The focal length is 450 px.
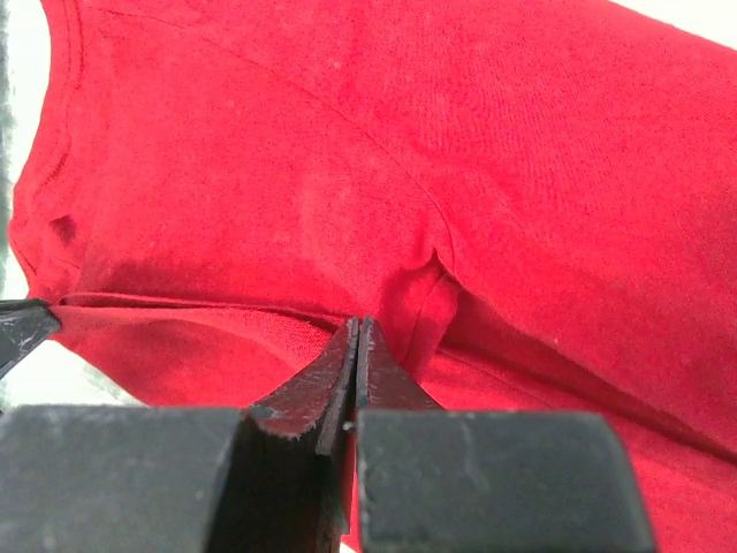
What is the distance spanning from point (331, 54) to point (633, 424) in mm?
183

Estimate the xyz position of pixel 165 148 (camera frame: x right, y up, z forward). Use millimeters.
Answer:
(-107, 63, 225)

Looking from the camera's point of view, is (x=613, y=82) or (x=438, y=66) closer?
(x=613, y=82)

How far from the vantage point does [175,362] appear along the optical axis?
0.248 metres

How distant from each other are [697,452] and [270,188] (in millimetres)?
194

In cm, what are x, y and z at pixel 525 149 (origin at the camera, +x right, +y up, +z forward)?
(5.2, 4.4, 15.9)

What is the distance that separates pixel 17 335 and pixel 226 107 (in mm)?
140

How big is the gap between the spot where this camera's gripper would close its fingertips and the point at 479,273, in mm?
50

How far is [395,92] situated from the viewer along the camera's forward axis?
0.176 metres

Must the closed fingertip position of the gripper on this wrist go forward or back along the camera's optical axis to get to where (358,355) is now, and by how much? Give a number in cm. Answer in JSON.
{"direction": "back", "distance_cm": 3.7}

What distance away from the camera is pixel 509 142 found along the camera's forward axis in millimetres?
161

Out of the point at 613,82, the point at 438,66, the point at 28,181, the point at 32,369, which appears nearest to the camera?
the point at 613,82

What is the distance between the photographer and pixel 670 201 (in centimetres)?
14.5

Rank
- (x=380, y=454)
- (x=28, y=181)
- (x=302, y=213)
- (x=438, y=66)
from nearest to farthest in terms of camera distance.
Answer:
(x=380, y=454), (x=438, y=66), (x=302, y=213), (x=28, y=181)

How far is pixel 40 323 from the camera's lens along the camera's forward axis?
0.673ft

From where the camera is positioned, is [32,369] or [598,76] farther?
[32,369]

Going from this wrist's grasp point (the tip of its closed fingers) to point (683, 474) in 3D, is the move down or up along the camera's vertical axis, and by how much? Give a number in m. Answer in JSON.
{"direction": "down", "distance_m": 0.050}

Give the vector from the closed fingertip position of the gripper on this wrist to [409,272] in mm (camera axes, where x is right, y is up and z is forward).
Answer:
(18, 19, 30)

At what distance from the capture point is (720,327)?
0.470 ft

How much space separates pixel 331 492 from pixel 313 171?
0.508ft

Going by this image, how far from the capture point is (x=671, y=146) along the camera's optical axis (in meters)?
0.143

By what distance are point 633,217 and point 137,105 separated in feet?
0.773

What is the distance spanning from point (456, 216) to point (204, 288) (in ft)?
0.433

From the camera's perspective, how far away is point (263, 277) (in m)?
0.212

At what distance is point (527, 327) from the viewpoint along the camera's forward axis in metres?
0.165

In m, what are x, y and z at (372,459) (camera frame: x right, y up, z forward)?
(0.000, -0.013, 0.032)

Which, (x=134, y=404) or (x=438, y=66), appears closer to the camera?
(x=438, y=66)
